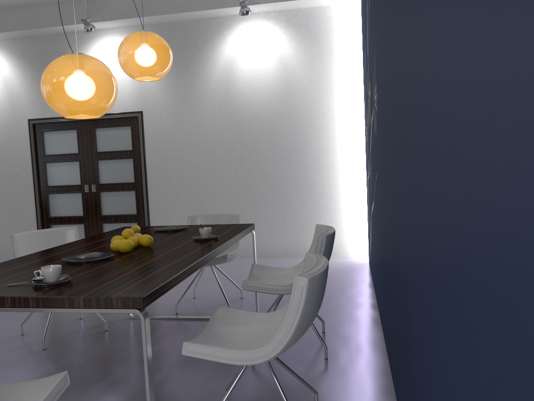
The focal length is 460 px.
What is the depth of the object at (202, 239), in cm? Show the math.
Opposite edges: (193, 238), (218, 237)
Actual size ≈ 16.5 cm
Size in the image = √((218 − 193)² + (238 − 237)²) = 25 px
Depth = focal length × actual size ÷ size in the image = 460 × 16.5 ÷ 25 = 303.6 cm
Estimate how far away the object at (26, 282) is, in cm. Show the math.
Opposite edges: (9, 286), (43, 277)
Actual size ≈ 15.4 cm
Size in the image = √((43 − 9)² + (286 − 277)²) = 35 px
Depth = focal length × actual size ÷ size in the image = 460 × 15.4 ÷ 35 = 202.4 cm
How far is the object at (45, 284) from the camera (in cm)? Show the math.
Opposite edges: (32, 283), (72, 278)
Actual size ≈ 17.3 cm
Size in the image = √((72 − 32)² + (283 − 278)²) = 40 px
Depth = focal length × actual size ÷ size in the image = 460 × 17.3 ÷ 40 = 198.9 cm
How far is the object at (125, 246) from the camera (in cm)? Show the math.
Opposite edges: (117, 246), (134, 246)
Actual size ≈ 9.8 cm
Size in the image = 134 − 117 = 17 px
Depth = focal length × actual size ÷ size in the image = 460 × 9.8 ÷ 17 = 265.2 cm
